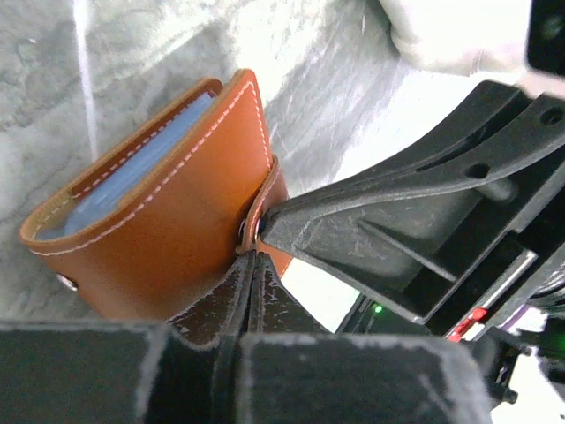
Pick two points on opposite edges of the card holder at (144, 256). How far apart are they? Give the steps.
True span ≈ 7.6 cm
Opposite edges: (83, 298), (270, 154)
Apparent span = √((270 − 83)² + (298 − 154)²) = 236 px
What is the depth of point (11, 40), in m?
0.076
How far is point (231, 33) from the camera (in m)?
0.124
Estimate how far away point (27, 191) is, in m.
0.089
